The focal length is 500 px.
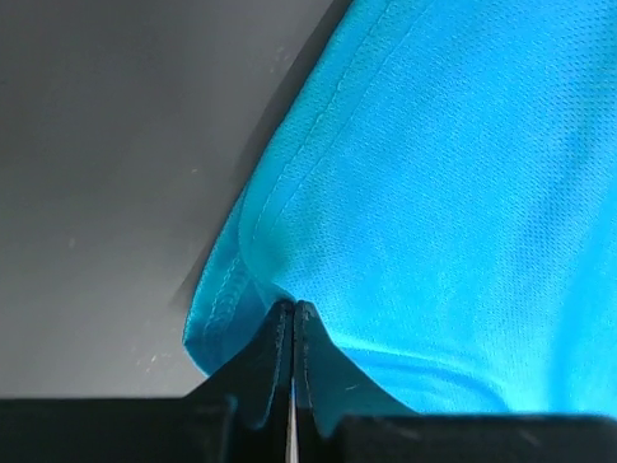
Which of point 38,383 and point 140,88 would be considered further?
point 38,383

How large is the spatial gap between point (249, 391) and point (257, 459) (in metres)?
0.032

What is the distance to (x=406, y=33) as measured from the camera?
0.412 ft

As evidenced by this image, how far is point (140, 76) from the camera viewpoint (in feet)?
0.384

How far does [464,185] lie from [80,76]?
0.112 meters

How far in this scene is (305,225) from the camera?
0.152m

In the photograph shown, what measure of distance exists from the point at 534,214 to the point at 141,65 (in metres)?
0.131

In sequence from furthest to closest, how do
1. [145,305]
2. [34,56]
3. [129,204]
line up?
[145,305] > [129,204] > [34,56]

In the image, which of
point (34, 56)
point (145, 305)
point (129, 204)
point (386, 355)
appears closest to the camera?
point (34, 56)

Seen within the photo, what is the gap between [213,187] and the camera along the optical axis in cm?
13.9

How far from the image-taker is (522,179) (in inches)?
6.30

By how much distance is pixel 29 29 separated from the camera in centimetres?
10.6

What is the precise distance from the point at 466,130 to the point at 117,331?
12.6 centimetres

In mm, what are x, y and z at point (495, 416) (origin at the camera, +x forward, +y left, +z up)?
(34, -13, -13)

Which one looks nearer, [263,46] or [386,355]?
[263,46]

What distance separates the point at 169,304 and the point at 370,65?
0.095 m

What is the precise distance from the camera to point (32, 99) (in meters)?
0.114

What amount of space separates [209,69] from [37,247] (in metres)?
0.070

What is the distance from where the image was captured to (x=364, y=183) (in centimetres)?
14.8

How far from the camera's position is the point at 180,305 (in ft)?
0.528

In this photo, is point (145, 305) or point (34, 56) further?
point (145, 305)

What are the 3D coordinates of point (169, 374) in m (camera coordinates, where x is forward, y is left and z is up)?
(0.179, 0.051, -0.053)

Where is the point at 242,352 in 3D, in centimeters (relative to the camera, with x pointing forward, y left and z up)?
(10.1, 1.4, -2.5)
